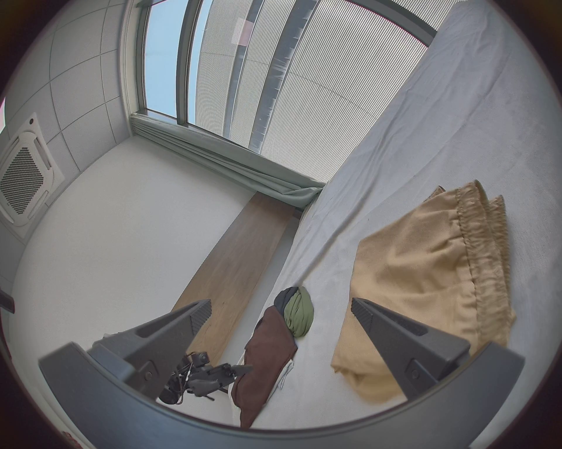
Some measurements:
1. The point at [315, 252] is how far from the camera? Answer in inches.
23.3 inches
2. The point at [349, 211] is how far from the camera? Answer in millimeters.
484 millimeters
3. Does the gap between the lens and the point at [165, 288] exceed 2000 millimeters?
no
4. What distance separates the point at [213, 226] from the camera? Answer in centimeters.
112.9 centimeters
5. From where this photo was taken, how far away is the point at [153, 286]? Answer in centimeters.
77.0 centimeters
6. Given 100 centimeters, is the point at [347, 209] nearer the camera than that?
yes
